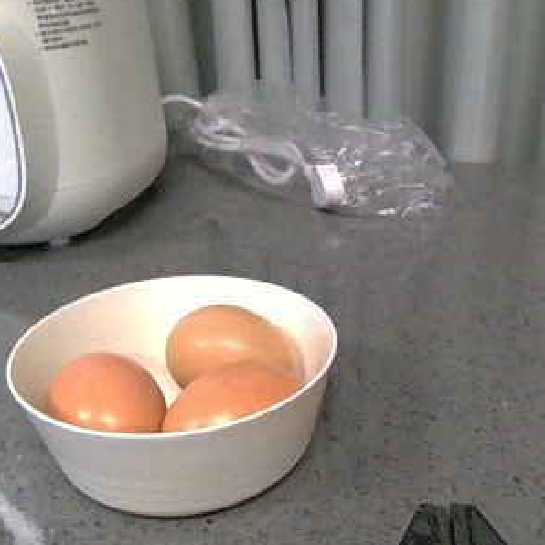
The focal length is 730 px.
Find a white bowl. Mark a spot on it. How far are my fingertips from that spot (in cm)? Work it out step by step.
Where the fingertips would meet: at (427, 525), depth ≈ 10.0 cm
White bowl: at (205, 470), depth ≈ 23.6 cm
Ahead = object depth - fingertip depth = 23.6 - 10.0 = 13.6 cm
Right of the fingertips ≈ -6.1 cm
Down from the fingertips ≈ 1.3 cm
Total distance = √(ahead² + right² + down²) = √(13.6² + (-6.1)² + 1.3²) = 15.0 cm
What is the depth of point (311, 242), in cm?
49.0
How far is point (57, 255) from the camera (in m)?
0.46
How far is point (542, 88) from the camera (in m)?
0.67
